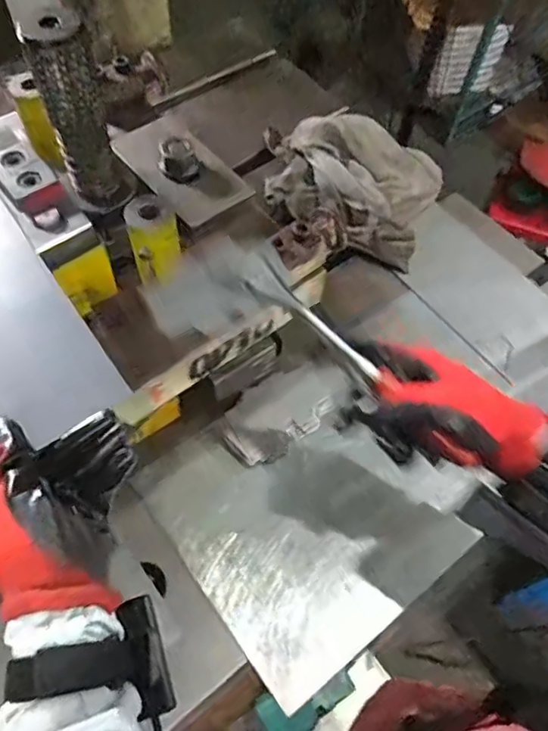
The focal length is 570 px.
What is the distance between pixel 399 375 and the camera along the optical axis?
40.7 cm

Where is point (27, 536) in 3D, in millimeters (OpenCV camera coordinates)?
(-139, 96, 322)

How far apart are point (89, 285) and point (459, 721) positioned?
484 millimetres

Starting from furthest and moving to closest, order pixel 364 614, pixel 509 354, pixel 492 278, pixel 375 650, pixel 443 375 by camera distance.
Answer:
1. pixel 375 650
2. pixel 492 278
3. pixel 509 354
4. pixel 364 614
5. pixel 443 375

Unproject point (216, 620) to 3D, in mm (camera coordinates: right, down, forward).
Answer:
(-52, 234, 522)

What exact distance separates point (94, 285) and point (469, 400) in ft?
1.110

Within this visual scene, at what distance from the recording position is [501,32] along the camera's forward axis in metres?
2.199

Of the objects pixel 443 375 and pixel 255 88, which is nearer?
pixel 443 375

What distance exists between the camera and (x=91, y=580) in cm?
32.8

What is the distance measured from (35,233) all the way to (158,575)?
1.058 ft

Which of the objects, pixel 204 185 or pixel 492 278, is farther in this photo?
pixel 492 278

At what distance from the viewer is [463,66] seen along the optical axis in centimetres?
210.3

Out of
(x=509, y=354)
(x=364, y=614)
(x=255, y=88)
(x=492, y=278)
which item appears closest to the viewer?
(x=364, y=614)

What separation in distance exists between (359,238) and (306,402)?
9.59 inches

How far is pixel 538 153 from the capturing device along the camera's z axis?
3.400ft

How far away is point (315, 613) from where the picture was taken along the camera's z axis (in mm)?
527

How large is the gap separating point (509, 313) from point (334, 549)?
401 millimetres

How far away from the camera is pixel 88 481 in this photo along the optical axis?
1.257 feet

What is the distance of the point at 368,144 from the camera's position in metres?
0.771

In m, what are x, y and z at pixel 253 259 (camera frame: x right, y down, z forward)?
(-0.015, -0.079, 0.424)

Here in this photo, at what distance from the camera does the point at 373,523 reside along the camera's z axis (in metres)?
0.573

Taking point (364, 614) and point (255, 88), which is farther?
point (255, 88)

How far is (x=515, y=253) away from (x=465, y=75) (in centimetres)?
173.0
